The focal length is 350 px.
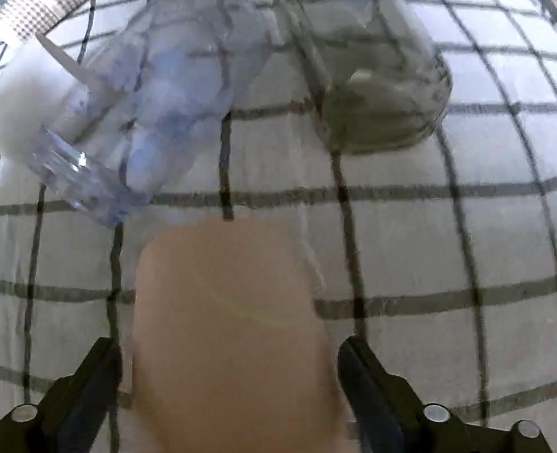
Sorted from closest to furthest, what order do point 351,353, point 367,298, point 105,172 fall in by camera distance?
point 351,353 → point 105,172 → point 367,298

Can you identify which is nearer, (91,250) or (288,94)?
(91,250)

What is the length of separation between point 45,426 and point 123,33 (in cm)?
15.9

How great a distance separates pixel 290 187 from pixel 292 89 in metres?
0.062

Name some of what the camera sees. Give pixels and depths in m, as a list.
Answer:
- pink cup (236, 371): 0.088 m

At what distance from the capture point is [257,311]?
0.100 meters

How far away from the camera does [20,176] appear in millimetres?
189

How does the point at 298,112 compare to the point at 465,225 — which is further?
the point at 298,112

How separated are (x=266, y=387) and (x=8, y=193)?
0.214m

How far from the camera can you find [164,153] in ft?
0.508

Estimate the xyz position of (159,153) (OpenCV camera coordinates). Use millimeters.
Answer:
(-54, -34, 152)

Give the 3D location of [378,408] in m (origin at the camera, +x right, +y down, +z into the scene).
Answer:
(0.027, 0.046, 0.080)

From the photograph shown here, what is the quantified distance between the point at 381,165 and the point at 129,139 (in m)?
0.118

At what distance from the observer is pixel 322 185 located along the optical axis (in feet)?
0.547

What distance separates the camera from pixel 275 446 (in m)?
0.078

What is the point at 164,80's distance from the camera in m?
0.135

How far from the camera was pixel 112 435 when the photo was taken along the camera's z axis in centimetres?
13.3

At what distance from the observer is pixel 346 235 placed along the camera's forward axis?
6.21 inches
